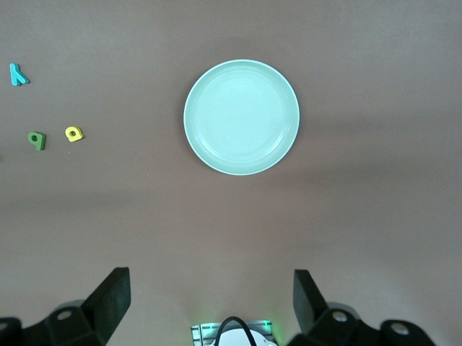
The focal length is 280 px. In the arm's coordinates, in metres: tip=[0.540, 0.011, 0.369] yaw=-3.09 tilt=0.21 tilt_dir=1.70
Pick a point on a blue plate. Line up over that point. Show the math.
Blue plate: pixel (242, 112)
Spot straight below the gripper: (220, 142)
Offset right in the image ≈ 0.040 m
Offset up in the image ≈ 0.054 m
Image right, in the arm's axes = (cos(yaw), sin(yaw)) = (cos(-3.09), sin(-3.09)) = (-0.999, -0.052)
Image up, in the arm's axes = (-sin(yaw), cos(yaw)) = (0.052, -0.999)
Move = offset right × image right + offset up × image up = 0.040 × (-0.999, -0.052) + 0.054 × (0.052, -0.999) = (-0.037, -0.056) m
New position = tip + move = (0.540, 0.011) + (-0.037, -0.056) = (0.503, -0.045) m
Distance to move = √((-0.037)² + (-0.056)²) = 0.067 m
Lined up to begin with (within 0.02 m)? 0.067 ≥ 0.02, so no
